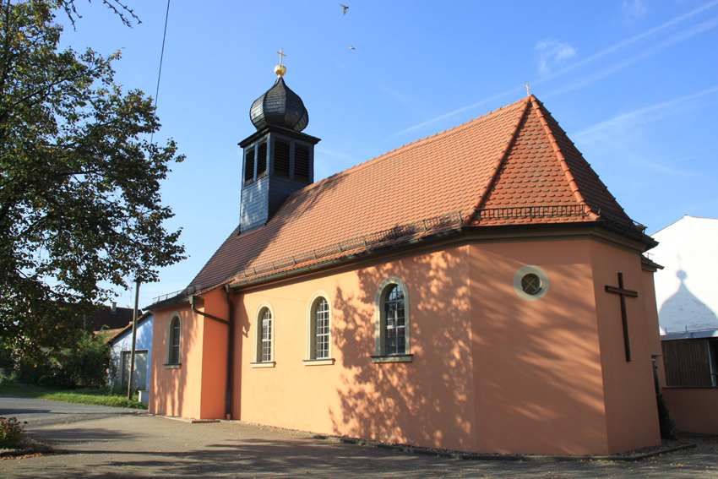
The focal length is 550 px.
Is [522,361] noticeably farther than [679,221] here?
No

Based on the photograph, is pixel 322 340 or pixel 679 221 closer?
pixel 322 340

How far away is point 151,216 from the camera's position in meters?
11.2

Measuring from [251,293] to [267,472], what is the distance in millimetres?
8712

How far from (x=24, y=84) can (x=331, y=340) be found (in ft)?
27.3

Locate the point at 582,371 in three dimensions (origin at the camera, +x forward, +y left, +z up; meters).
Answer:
(9.89, -4.02, -2.37)

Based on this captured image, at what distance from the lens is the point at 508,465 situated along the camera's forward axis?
893 cm

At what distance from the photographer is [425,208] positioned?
12.7 metres

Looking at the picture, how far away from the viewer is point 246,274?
1733 cm

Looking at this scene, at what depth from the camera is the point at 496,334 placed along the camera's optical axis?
1029 centimetres

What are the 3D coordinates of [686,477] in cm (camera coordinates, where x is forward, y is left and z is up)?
(777, -463, -337)

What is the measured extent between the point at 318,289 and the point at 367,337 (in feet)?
7.69

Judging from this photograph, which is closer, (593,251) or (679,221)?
(593,251)

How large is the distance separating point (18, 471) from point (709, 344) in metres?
17.9

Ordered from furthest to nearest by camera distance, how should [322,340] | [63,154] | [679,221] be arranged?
[679,221] > [322,340] > [63,154]

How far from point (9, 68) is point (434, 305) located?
29.5 feet

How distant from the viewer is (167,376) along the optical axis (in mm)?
18734

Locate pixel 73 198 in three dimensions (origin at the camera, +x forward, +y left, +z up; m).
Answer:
(10.62, 5.52, 0.78)

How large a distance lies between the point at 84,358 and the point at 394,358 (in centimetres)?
2628

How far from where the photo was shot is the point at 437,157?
14.6m

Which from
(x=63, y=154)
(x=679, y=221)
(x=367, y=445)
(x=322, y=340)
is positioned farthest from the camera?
(x=679, y=221)

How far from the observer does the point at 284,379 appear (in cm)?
1476

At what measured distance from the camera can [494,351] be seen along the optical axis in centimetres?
1022
